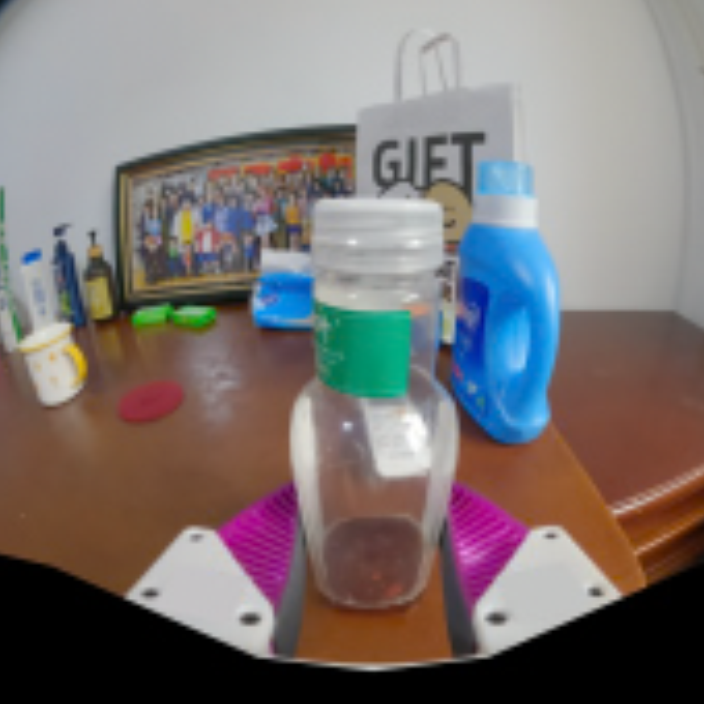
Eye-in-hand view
Query: Does the gap between the lens and the blue detergent jug located at 511,296 exceed 100 millimetres? Format: JSON
Result: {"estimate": true}
Query: I'm checking: the red lid located at 151,403 further than 300 millimetres from the camera? Format: JSON
Result: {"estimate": true}
Query: Please tell me the depth of the point at 569,250 as seen from the camera. Measure in millimeters. Format: JSON
Result: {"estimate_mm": 813}
Query: Seen from the camera, which is farther off, the blue bowl located at 287,300 or the point at 540,548? Format: JSON
Result: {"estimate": "blue bowl located at 287,300"}
Query: The white gift bag located at 441,147: less than 1100 millimetres from camera? Format: JSON
Result: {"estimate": true}
Query: Could you figure out which of the point at 349,126 and the brown wooden table located at 159,482 is farther away? Format: JSON
Result: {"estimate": "point at 349,126"}
